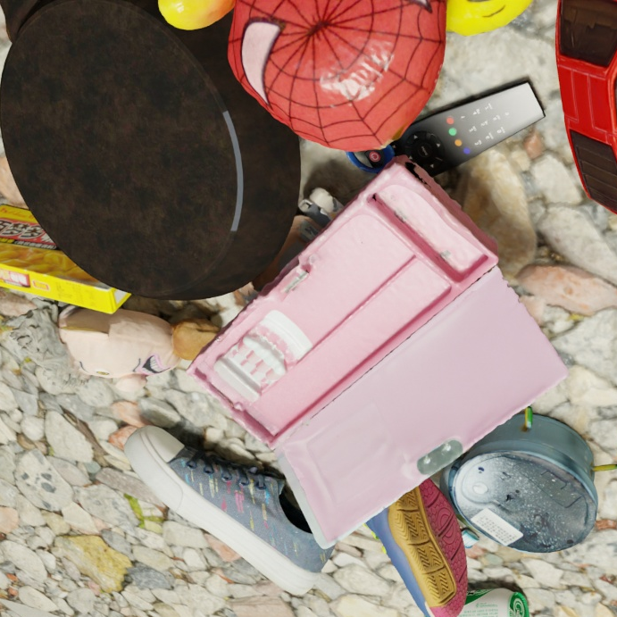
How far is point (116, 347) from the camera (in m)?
0.670
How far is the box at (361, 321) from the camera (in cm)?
60.6
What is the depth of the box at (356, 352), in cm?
55.2
